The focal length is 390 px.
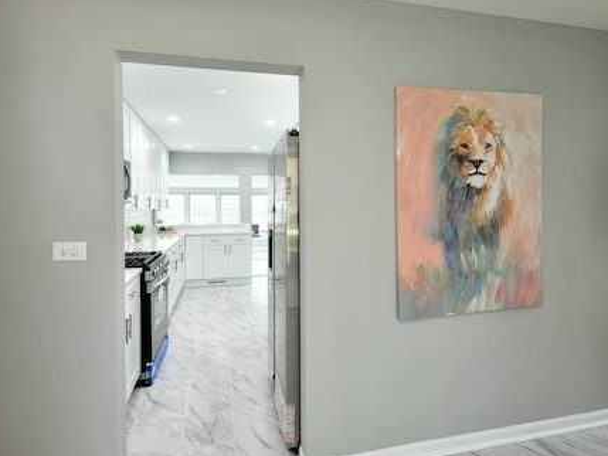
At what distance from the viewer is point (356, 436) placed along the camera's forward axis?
2.10m

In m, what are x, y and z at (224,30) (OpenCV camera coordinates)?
(-0.38, -0.96, 1.94)

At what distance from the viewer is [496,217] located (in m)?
2.23

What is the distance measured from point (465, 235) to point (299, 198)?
0.97m

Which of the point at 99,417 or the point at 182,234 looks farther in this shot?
the point at 182,234

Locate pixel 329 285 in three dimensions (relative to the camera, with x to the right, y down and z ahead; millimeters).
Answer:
(138, 303, 2060)

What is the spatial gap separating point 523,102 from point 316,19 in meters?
1.29

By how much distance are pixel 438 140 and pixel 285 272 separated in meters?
1.14

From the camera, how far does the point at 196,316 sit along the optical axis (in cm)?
520

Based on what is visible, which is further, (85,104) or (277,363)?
(277,363)

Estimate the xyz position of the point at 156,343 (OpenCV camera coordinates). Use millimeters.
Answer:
(-1230, 971, 3359)

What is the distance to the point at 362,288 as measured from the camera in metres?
2.10

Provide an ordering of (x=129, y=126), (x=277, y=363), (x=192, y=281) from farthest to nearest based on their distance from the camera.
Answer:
(x=192, y=281), (x=129, y=126), (x=277, y=363)

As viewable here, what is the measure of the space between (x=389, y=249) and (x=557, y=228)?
1.14m

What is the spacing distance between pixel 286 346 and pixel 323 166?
3.49 feet

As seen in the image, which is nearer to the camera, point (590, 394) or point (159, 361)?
point (590, 394)

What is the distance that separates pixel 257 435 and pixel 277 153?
1.81 m

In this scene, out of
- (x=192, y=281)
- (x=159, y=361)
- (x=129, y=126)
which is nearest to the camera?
(x=159, y=361)

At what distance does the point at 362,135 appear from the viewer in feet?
6.82

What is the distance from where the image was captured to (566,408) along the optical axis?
2.38 m

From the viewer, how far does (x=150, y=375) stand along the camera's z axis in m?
3.19

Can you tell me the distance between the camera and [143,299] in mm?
3107

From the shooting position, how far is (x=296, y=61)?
1999mm
